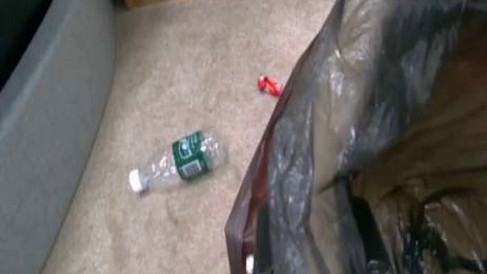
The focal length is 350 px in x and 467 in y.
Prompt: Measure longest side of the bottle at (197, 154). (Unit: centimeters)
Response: At its longest, the bottle at (197, 154) measures roughly 19.1 centimeters.

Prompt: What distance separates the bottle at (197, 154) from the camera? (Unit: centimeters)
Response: From the viewpoint of this photo, the bottle at (197, 154) is 67.7 centimeters away.

